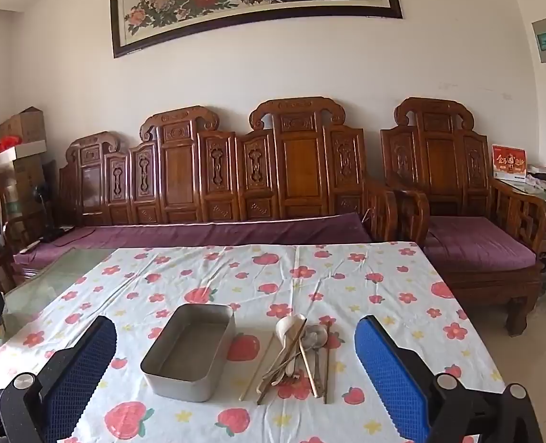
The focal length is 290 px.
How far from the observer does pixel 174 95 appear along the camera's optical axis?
158.6 cm

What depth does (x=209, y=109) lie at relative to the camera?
1.589 meters

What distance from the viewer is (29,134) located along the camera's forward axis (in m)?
1.594

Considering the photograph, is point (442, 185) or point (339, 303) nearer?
point (339, 303)

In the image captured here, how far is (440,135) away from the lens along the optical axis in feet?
4.584

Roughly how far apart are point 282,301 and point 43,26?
2.750m

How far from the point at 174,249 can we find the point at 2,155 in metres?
1.731

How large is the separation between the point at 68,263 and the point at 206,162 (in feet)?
3.103

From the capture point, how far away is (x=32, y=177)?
1598 mm

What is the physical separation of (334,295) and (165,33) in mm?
1738

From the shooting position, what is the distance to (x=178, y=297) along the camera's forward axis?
69.1 centimetres

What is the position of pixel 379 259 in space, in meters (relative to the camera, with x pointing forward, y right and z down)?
(0.813, 0.314, 0.107)

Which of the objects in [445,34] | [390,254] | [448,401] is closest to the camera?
[448,401]

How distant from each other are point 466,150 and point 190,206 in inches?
64.53

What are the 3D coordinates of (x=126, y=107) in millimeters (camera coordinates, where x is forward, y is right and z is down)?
(1638, -924, -760)

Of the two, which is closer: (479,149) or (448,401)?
(448,401)

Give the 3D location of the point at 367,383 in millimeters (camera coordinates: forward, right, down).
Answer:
(406, 161, 257)

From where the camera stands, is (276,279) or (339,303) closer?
(339,303)

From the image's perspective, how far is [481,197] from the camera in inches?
54.04

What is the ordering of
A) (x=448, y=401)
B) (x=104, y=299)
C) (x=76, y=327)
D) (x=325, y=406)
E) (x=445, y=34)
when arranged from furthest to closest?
(x=445, y=34)
(x=104, y=299)
(x=76, y=327)
(x=325, y=406)
(x=448, y=401)

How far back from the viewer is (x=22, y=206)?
4.918ft

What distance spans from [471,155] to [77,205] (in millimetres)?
2581

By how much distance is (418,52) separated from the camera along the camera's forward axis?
1326 millimetres
